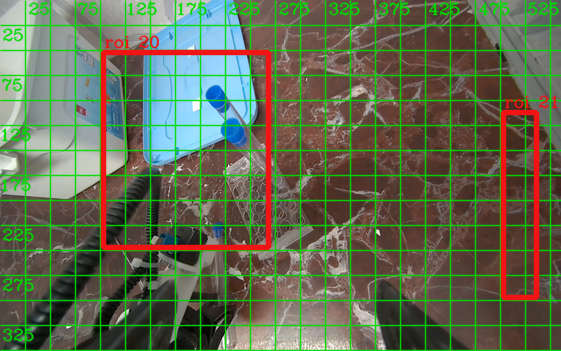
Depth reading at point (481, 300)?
20.5 cm

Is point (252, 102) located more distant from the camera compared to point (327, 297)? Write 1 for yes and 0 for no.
1

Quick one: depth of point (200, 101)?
39.6 cm

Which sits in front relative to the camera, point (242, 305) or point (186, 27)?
Point (242, 305)

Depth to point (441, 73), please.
27.6 cm

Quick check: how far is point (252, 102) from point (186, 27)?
29.5 cm

